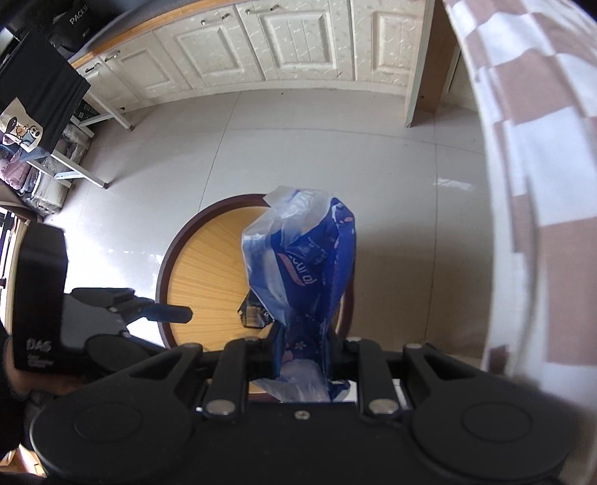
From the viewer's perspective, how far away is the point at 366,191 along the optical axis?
0.827 m

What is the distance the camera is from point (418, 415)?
0.164 feet

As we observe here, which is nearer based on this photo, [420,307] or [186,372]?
[186,372]

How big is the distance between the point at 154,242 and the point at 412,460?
3.498 ft

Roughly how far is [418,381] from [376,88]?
106.8cm

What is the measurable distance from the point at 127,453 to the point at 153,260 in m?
1.024

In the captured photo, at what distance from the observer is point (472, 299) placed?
0.707 meters

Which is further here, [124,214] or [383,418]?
[124,214]

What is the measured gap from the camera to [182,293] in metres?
0.355

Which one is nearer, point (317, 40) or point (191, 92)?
point (317, 40)

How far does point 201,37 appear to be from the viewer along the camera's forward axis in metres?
0.689

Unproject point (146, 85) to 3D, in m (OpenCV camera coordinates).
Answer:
(-0.724, -0.799, 0.940)

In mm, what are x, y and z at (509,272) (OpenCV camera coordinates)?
(75, 5, 82)

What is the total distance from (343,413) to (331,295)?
0.209 ft

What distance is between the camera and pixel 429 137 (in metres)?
0.826

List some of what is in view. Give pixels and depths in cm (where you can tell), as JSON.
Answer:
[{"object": "bin", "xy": [179, 243], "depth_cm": 33.3}, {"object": "rack", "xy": [73, 166], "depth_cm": 83.5}, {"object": "blue wrapper", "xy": [302, 261]}]

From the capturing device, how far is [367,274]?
777 millimetres

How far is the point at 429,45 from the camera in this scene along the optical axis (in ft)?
1.709
